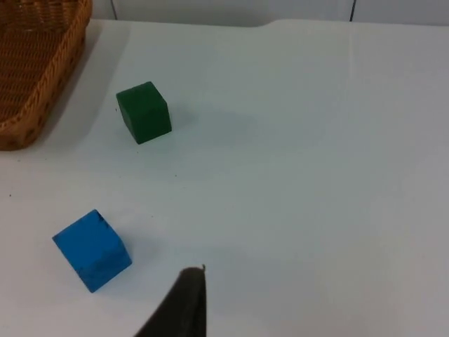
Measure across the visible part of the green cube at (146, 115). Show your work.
Physical size ≈ 6.8 cm
Edge pixels: (135, 86), (155, 138)
Size in pixels = √((155 - 135)² + (138 - 86)²) = 56 px
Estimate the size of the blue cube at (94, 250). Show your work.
Physical size ≈ 6.7 cm
Edge pixels: (74, 222), (113, 276)
Size in pixels = √((113 - 74)² + (276 - 222)²) = 67 px
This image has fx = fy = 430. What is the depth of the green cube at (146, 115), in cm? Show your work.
Depth = focal length × physical size / size in pixels = 430 × 6.8 / 56 = 52.2 cm
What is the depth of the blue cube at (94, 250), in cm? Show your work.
Depth = focal length × physical size / size in pixels = 430 × 6.7 / 67 = 43.0 cm
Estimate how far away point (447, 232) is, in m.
0.457
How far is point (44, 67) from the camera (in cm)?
62.9
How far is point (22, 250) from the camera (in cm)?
46.1
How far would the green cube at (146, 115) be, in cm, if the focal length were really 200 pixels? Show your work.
Depth = focal length × physical size / size in pixels = 200 × 6.8 / 56 = 24.3 cm
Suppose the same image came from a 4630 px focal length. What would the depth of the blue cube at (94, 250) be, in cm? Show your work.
Depth = focal length × physical size / size in pixels = 4630 × 6.7 / 67 = 463.0 cm
